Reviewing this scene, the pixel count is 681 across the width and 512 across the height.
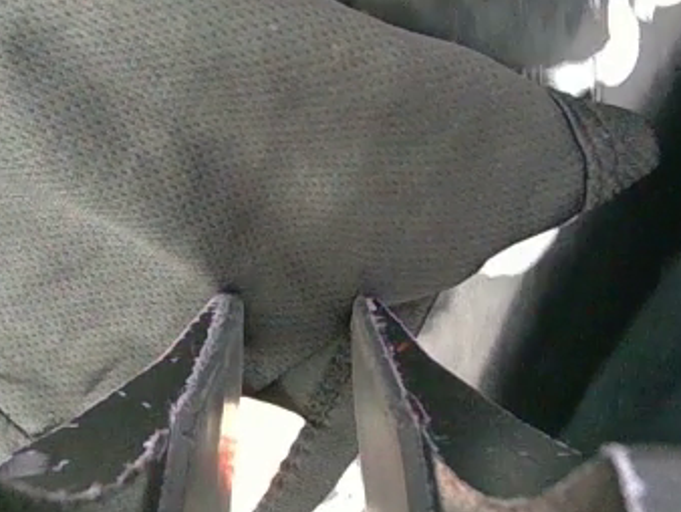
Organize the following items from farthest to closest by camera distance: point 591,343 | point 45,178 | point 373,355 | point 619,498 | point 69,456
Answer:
point 591,343, point 45,178, point 373,355, point 69,456, point 619,498

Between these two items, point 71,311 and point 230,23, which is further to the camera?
point 71,311

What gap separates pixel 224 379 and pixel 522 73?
7.3 centimetres

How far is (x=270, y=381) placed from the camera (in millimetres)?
154

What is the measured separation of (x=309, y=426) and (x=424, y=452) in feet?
0.276

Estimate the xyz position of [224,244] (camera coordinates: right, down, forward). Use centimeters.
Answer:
(-2.1, -0.2, 14.1)

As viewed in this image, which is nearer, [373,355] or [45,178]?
[373,355]

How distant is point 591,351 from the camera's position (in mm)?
160

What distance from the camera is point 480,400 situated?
0.097 meters

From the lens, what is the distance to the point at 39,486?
0.069 metres

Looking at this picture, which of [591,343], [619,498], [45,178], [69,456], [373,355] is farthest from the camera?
[591,343]

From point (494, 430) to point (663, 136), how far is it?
0.081 metres

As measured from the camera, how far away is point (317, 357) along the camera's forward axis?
0.508 feet

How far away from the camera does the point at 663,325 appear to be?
13.6cm

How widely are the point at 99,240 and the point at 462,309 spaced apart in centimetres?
7.0

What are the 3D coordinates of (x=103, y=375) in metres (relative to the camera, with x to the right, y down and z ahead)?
(-0.047, 0.024, 0.155)

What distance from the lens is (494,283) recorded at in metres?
0.154

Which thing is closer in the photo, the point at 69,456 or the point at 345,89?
the point at 69,456

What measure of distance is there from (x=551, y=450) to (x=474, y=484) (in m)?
0.017

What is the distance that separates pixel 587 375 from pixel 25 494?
13.8 cm

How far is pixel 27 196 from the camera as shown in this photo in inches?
5.41

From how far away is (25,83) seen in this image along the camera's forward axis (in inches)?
4.99

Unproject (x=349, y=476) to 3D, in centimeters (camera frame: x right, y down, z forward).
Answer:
(0.2, 4.7, 17.1)
